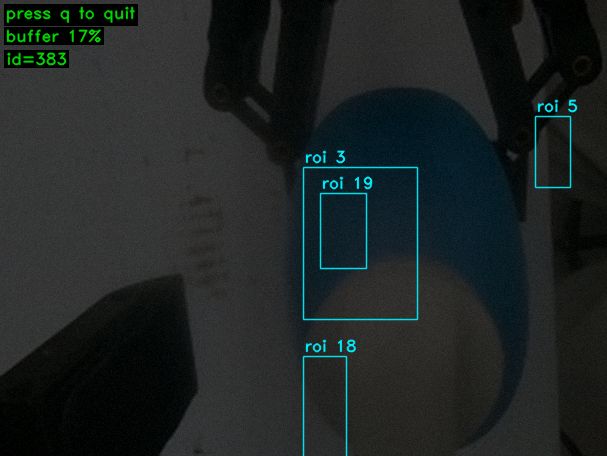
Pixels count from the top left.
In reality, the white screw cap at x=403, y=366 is 33 mm wide.
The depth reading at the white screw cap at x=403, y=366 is 83 mm.
